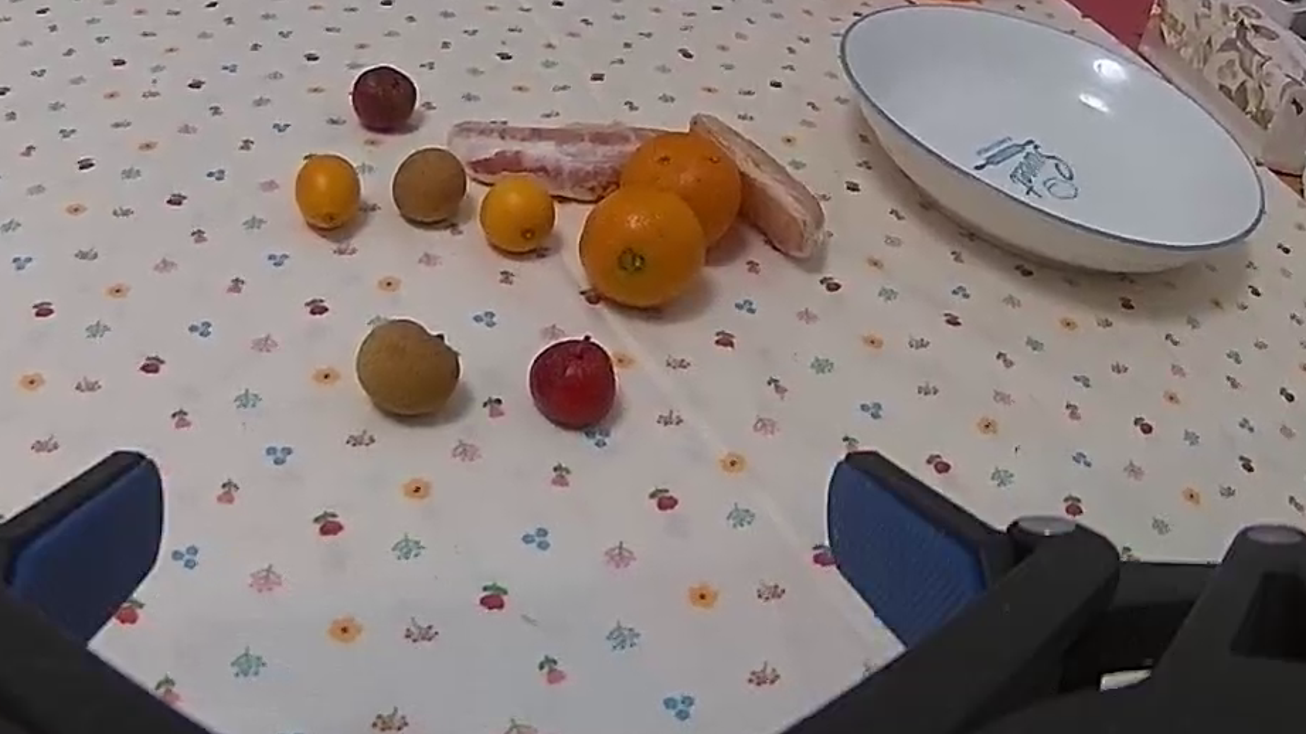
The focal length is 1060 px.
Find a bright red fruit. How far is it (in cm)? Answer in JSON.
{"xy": [572, 383], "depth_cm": 28.8}
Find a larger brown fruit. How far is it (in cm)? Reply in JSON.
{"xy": [410, 369], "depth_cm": 28.4}
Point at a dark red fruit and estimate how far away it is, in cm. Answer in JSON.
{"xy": [385, 97], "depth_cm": 40.8}
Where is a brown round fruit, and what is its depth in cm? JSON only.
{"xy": [431, 184], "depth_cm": 36.0}
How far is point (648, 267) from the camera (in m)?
0.322
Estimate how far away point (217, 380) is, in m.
0.296
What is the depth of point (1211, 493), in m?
0.281
